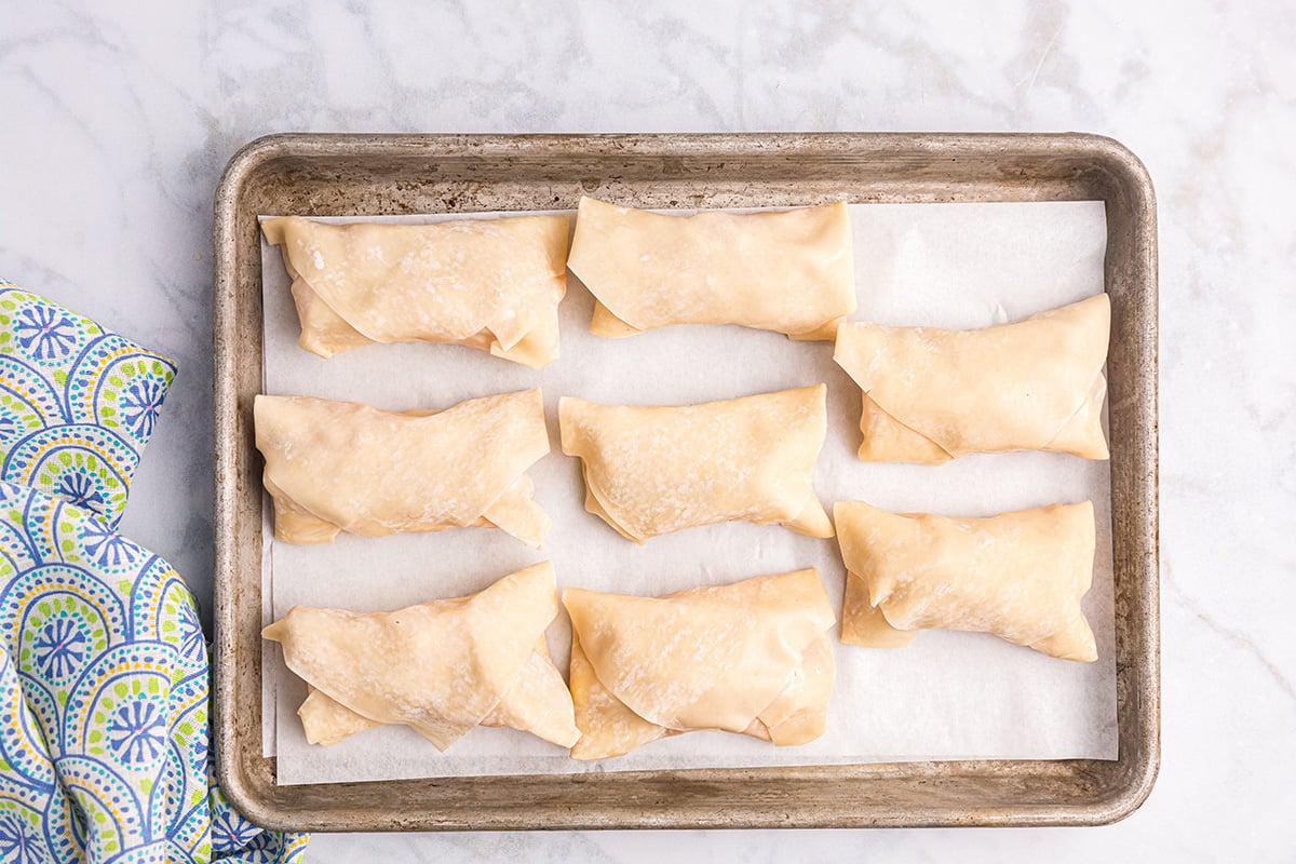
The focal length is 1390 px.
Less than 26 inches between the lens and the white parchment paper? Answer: yes
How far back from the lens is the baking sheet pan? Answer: 19.6 inches
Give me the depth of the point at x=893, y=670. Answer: 19.7 inches
